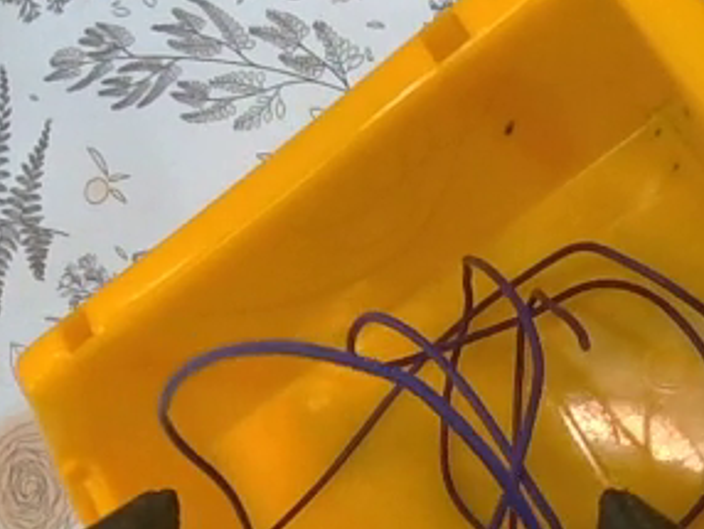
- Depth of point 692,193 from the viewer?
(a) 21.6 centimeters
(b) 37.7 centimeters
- a
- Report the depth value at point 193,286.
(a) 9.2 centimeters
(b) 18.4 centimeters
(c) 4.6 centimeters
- b
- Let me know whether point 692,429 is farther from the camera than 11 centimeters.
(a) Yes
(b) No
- a
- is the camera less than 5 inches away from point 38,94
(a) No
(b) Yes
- a
